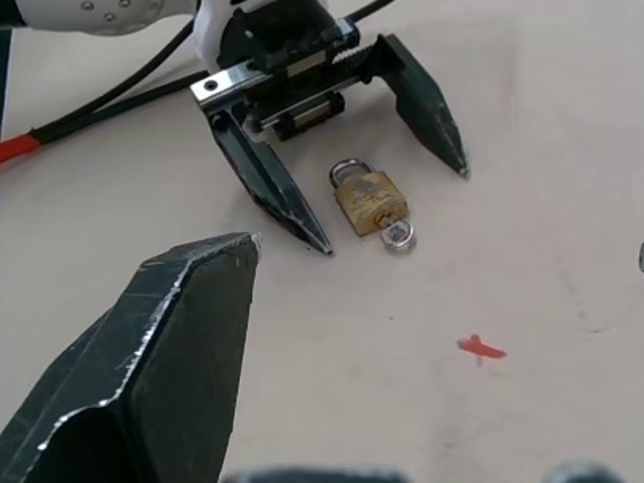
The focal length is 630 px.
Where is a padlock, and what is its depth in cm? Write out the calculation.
Location: (371, 202)
Endpoints: (348, 220), (397, 190)
Span in the image = √((397 − 348)² + (220 − 190)²) = 57 px
Actual span ≈ 2.4 cm
Distance = focal length × actual span ÷ span in the image = 630 × 2.4 ÷ 57 = 26.5 cm
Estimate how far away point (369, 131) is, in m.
0.31
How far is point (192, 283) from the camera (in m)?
0.07
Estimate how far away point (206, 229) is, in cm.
27.9
